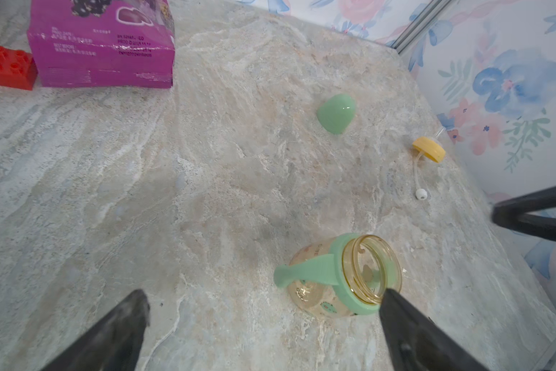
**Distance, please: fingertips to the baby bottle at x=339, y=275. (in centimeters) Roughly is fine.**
13 cm

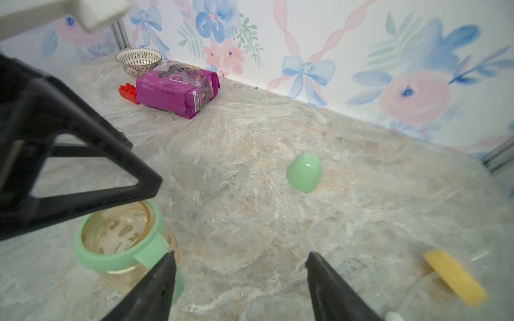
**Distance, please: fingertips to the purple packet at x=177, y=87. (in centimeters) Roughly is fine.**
38 cm

